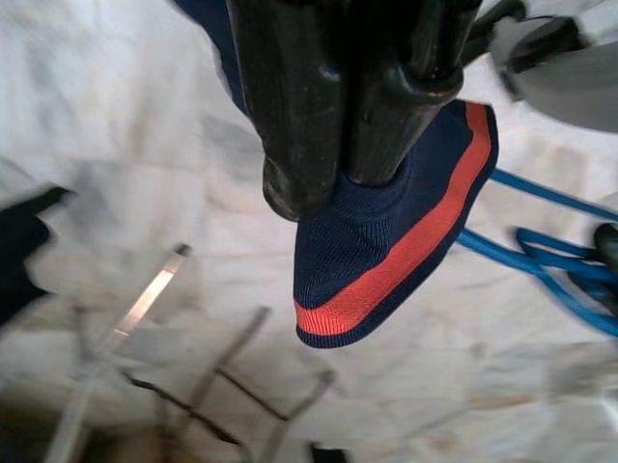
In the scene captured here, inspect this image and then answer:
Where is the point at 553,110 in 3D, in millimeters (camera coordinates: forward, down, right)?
(422, -144, 271)

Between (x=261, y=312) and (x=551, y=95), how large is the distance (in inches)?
38.44

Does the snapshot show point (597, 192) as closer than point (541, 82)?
No

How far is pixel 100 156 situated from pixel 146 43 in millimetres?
289

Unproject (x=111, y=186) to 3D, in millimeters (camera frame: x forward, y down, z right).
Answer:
(942, -131, -491)

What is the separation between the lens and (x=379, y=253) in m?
0.10

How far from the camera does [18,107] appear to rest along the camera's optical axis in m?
0.84

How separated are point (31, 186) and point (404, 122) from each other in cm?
113.2

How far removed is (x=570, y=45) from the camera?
0.44m

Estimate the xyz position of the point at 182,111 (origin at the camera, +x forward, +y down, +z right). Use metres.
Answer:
(0.847, -0.285, -0.282)

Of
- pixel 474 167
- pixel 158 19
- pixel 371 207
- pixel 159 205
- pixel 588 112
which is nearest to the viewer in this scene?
pixel 371 207

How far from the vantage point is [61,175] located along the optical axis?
3.033 feet

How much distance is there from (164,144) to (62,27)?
28.6 centimetres

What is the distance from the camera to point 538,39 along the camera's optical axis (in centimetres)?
44.9

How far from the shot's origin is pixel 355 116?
0.06m

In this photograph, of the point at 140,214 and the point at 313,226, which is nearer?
the point at 313,226

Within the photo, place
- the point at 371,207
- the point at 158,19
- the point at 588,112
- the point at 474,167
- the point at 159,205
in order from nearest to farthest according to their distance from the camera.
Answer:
the point at 371,207 → the point at 474,167 → the point at 588,112 → the point at 158,19 → the point at 159,205

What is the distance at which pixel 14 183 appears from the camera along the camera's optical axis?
3.073 ft

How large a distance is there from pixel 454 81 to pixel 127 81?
0.91 m

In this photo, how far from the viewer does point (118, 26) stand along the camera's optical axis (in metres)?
0.75

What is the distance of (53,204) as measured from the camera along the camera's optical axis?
2.657ft

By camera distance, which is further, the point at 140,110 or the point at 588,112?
the point at 140,110

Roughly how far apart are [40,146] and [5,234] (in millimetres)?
249
